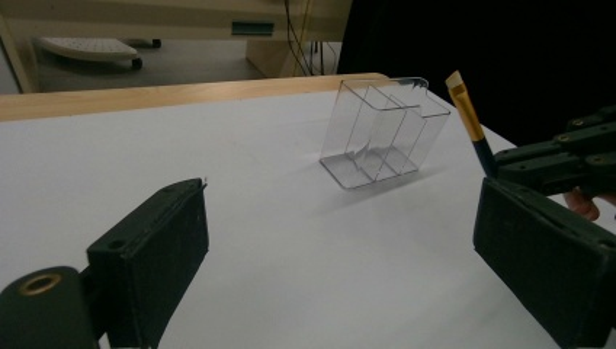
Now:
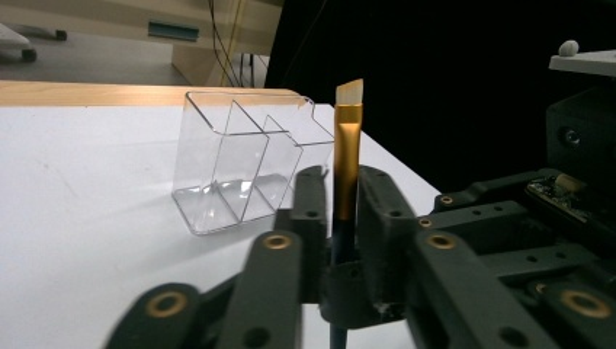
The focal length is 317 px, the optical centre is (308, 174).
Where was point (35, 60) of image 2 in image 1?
[141, 67]
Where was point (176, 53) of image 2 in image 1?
[250, 47]
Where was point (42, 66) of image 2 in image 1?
[147, 71]
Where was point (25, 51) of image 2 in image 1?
[134, 60]
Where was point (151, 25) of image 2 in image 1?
[234, 25]
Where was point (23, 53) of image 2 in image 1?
[133, 62]
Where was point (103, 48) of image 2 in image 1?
[189, 50]
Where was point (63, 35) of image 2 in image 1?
[158, 43]
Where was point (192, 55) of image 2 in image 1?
[265, 49]
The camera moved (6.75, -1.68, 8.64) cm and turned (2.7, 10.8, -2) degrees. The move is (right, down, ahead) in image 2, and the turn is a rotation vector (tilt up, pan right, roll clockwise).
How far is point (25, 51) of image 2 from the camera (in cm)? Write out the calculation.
In image 1: (134, 60)
Lens distortion: small
Without the rotation = (134, 60) rotated by (-2.7, -10.8, 2) degrees = (55, 55)
Parallax in x = 55 - 25 = 30 px
Pixels from centre = 55 - 308 = -253 px
Depth = (focal length × move right - pixels from centre × move ahead) / parallax = (317 × 6.75 - (-253) × 8.64) / 30 = (2139.75 - (-2185.92)) / 30 = 4325.67 / 30 = 144.2 cm
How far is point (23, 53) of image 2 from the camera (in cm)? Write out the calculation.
In image 1: (133, 62)
Lens distortion: small
Without the rotation = (133, 62) rotated by (-2.7, -10.8, 2) degrees = (53, 57)
Parallax in x = 53 - 23 = 30 px
Pixels from centre = 53 - 308 = -255 px
Depth = (focal length × move right - pixels from centre × move ahead) / parallax = (317 × 6.75 - (-255) × 8.64) / 30 = (2139.75 - (-2203.2)) / 30 = 4342.95 / 30 = 144.8 cm
